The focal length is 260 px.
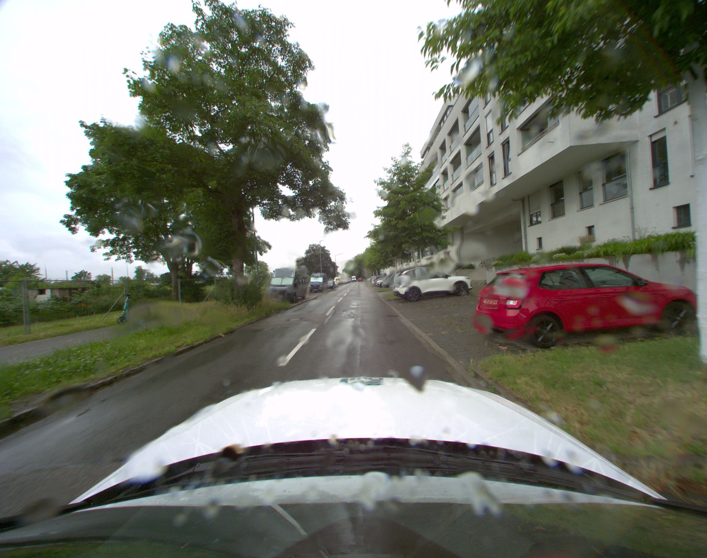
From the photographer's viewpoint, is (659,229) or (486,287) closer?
(486,287)

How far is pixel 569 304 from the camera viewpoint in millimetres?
4865

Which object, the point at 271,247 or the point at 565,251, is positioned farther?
the point at 271,247

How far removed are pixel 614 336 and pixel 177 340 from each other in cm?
1026

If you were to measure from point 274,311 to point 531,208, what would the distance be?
19.5 meters

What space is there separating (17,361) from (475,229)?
31.7 m

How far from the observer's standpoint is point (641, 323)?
16.1ft

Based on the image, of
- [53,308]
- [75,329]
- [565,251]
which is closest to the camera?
[75,329]

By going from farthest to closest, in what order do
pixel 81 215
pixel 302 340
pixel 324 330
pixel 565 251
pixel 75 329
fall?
pixel 81 215
pixel 565 251
pixel 75 329
pixel 324 330
pixel 302 340

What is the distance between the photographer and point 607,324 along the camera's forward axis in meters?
4.88

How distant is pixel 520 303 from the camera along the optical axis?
4850 millimetres

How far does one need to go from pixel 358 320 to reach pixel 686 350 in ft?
23.8

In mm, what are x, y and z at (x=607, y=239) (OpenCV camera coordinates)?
(12923, -1946, 13739)

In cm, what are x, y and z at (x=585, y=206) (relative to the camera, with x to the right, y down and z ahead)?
(1352, -421, 1577)

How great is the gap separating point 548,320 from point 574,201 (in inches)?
596

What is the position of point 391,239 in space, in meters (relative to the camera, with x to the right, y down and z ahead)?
(2.19, -2.47, 17.55)

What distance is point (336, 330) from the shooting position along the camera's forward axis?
25.7 feet

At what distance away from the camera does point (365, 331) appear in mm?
7301

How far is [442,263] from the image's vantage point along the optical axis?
39930 millimetres

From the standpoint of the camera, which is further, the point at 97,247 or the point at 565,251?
the point at 97,247

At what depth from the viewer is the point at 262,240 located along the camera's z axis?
28354mm

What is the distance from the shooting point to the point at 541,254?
1589 centimetres

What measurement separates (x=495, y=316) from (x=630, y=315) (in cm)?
236
